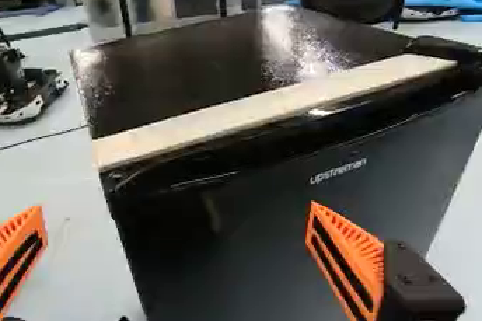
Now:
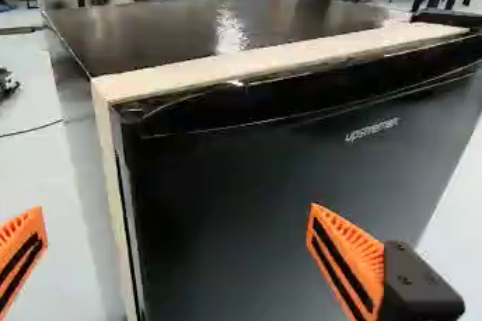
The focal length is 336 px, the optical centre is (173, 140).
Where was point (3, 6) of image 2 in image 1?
[53, 5]
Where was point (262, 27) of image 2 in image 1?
[255, 67]
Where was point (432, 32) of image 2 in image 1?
[414, 69]
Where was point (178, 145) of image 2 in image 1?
[151, 201]
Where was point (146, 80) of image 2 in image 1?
[132, 144]
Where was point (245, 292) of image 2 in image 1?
[234, 303]
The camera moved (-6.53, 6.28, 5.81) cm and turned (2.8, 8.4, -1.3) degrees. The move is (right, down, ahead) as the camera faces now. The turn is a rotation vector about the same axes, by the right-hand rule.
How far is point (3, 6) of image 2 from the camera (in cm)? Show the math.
In image 1: (53, 5)
Lens distortion: small
Corrected for the turn = (53, 5) rotated by (-2.8, -8.4, 1.3) degrees = (0, 12)
Shift in y = 12 - 6 = 6 px, too small to triangulate
Depth ≈ 496.3 cm
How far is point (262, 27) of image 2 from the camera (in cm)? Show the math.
In image 1: (255, 67)
Lens distortion: small
Corrected for the turn = (255, 67) rotated by (-2.8, -8.4, 1.3) degrees = (205, 87)
Shift in y = 87 - 27 = 60 px
Pixels from centre = 87 - 140 = -53 px
Depth = (focal length × move down - pixels from centre × move ahead) / shift = (336 × 6.28 - (-53) × 5.81) / 60 = (2110.08 - (-307.93)) / 60 = 2418.01 / 60 = 40.3 cm
